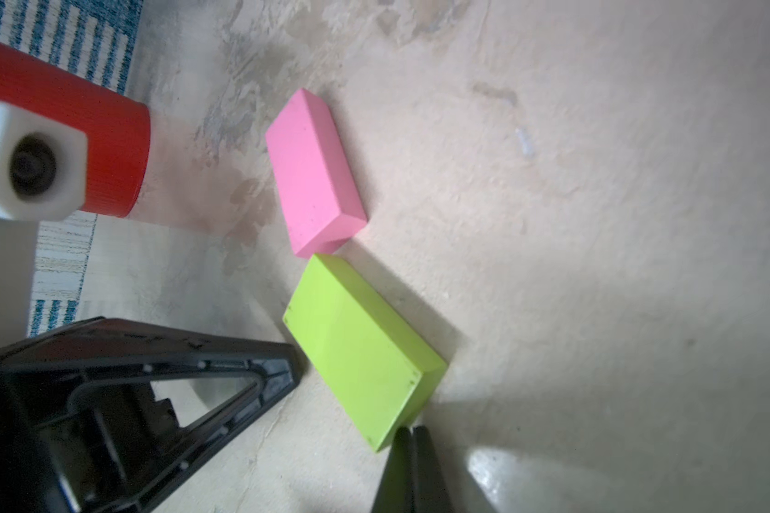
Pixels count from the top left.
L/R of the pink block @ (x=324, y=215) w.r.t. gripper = left
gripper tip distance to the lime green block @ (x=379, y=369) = 2.7 cm
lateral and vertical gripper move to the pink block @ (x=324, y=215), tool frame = 3.3 cm to the left; 5.5 cm up
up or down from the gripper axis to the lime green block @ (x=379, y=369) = up
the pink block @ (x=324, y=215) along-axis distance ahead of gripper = 4.6 cm
